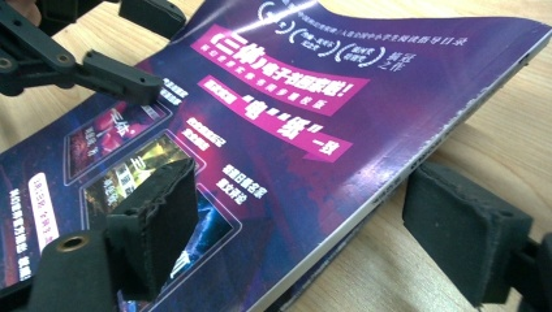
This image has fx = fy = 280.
The depth of the surface at (x=272, y=40) minus the depth of the cover @ (x=293, y=130) comes out to 56 millimeters.
The camera is separated from the surface at (x=206, y=57) by 185 millimeters.
The surface at (x=223, y=38) sits 191 millimeters from the camera.
Seen from the camera, the surface at (x=87, y=100) lies at a depth of 191 millimeters.
